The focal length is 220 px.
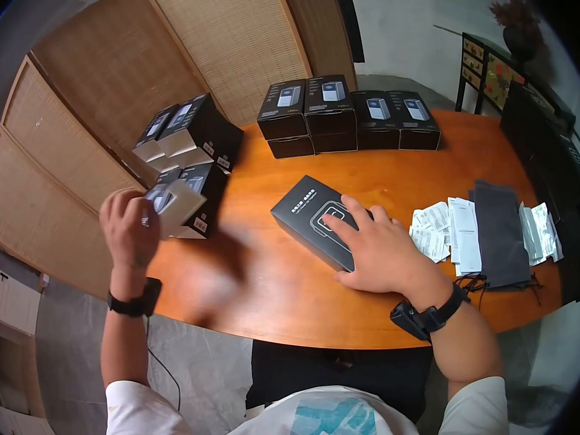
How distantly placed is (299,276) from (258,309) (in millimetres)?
96

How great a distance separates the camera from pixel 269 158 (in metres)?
0.555

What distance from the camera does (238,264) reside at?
1.398ft

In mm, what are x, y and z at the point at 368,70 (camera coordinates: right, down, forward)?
(960, -1728, 2101)

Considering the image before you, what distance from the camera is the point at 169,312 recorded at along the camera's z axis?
0.399 meters

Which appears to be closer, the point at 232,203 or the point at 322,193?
the point at 322,193

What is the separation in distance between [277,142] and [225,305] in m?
0.371

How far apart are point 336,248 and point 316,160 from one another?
0.842 feet

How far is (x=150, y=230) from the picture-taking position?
27.8 centimetres

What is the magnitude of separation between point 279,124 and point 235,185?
185 millimetres

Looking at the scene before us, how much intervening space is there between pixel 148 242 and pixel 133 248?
1.13 inches

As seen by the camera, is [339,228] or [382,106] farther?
[382,106]

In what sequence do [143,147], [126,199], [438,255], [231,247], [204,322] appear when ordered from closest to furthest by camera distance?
[126,199] → [438,255] → [204,322] → [231,247] → [143,147]

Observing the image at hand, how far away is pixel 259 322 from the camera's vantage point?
0.361 m

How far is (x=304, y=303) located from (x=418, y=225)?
0.811 ft

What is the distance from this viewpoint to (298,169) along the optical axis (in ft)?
1.671

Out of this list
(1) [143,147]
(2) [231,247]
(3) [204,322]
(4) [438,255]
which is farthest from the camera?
(1) [143,147]

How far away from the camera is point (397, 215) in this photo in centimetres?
38.7

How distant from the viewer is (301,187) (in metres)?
0.398

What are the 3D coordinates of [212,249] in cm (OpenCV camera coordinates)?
(-16.5, 6.9, 45.6)

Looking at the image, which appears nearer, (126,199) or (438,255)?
(126,199)

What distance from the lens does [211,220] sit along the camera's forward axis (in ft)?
1.619

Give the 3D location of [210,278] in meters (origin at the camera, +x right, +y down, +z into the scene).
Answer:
(-0.161, 0.124, 0.424)
